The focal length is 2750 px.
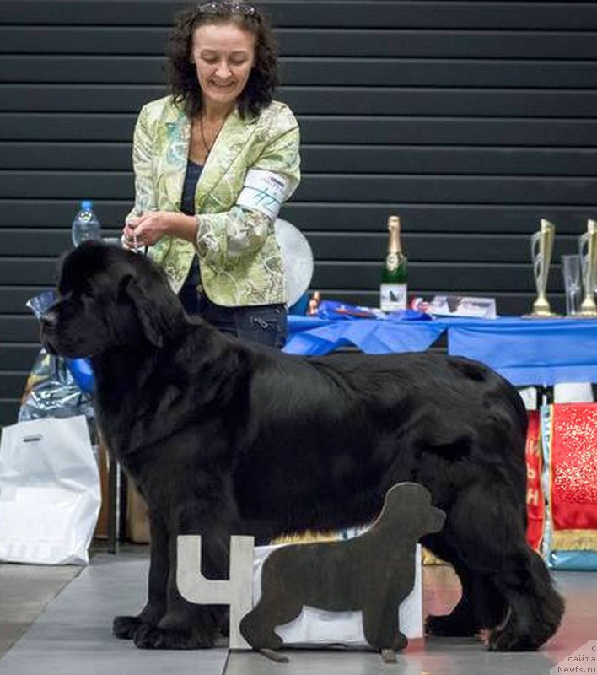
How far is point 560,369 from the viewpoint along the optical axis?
11.1 meters

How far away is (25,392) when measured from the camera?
40.2ft

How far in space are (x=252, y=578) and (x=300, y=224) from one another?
5893 millimetres

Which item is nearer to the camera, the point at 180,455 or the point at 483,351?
the point at 180,455

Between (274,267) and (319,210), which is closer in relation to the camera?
(274,267)

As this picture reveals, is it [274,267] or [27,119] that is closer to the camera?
[274,267]

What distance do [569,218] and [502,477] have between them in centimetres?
570

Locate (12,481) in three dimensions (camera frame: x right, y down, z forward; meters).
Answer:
(-1.18, 0.59, 11.30)

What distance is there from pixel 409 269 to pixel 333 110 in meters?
0.86

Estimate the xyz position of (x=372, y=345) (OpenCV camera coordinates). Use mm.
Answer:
(297, 32, 11072)

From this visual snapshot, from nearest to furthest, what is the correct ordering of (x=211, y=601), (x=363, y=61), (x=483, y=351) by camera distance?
1. (x=211, y=601)
2. (x=483, y=351)
3. (x=363, y=61)

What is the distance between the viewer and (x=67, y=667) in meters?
7.61

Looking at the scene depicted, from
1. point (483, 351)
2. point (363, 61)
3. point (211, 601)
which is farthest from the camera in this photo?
point (363, 61)

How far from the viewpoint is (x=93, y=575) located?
10.6 meters

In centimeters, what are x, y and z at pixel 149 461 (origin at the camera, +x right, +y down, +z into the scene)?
(-42, 35, 779)

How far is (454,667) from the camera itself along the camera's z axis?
25.2 ft

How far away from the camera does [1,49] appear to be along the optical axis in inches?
532

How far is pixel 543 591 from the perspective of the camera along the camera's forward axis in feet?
26.0

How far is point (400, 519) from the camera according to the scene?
7685 mm

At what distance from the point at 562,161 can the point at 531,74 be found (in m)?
0.45

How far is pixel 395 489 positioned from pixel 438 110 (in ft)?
19.9

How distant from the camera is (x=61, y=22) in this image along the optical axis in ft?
44.2

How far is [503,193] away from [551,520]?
2.93 metres
